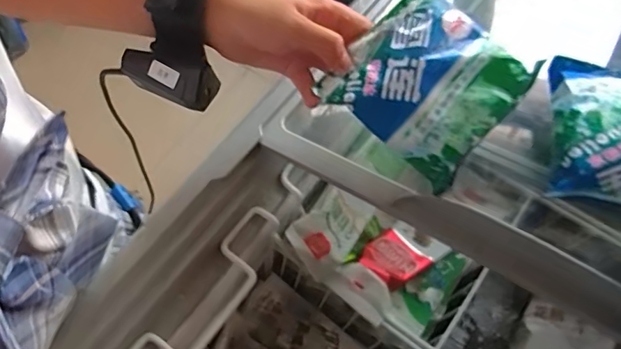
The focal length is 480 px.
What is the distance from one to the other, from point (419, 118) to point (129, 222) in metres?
0.35

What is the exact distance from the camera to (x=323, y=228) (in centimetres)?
44.7

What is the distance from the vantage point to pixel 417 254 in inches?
19.74

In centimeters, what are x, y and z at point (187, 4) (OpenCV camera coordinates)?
(-8.5, -11.6, 33.2)

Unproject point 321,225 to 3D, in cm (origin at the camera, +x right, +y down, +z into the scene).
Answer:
(0.8, 4.8, 44.5)

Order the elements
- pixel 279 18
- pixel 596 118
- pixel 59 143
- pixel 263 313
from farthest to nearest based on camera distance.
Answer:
1. pixel 263 313
2. pixel 596 118
3. pixel 279 18
4. pixel 59 143

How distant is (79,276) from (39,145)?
4.66 inches

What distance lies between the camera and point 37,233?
22.7cm

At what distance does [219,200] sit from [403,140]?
0.14 meters

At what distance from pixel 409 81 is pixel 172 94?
0.16 m

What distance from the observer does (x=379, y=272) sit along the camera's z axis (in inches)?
18.74

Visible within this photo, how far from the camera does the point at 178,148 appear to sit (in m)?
1.35

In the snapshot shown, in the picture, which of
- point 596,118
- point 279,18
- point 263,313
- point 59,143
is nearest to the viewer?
point 59,143

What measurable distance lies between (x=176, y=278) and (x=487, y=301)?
376 millimetres

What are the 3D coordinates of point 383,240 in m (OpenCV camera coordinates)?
(0.073, 0.070, 0.509)

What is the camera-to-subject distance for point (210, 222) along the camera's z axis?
14.73 inches

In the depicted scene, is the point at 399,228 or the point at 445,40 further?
the point at 399,228

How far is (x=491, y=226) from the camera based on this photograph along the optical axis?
326mm

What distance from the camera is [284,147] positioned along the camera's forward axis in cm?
39.2

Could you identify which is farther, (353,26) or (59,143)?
(353,26)

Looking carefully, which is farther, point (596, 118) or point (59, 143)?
point (596, 118)

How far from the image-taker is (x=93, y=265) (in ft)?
0.97

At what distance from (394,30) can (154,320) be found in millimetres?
272
